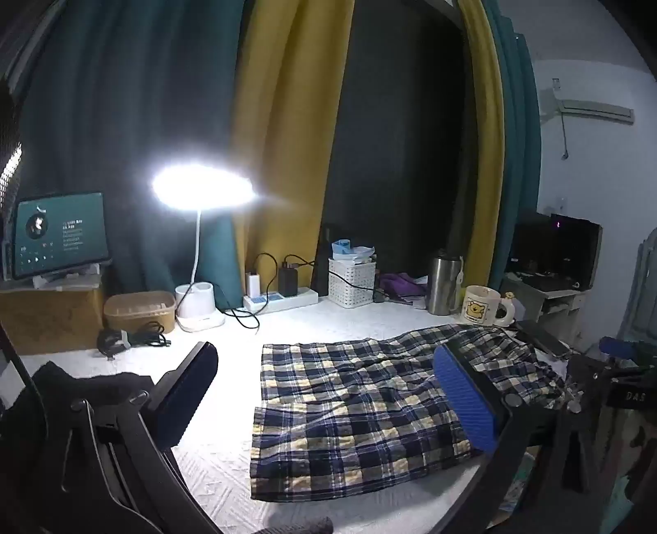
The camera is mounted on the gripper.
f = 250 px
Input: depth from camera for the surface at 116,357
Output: 31.5cm
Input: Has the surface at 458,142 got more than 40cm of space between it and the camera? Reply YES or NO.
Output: YES
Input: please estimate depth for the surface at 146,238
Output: 42.5cm
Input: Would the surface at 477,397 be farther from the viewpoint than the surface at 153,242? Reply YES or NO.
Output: NO
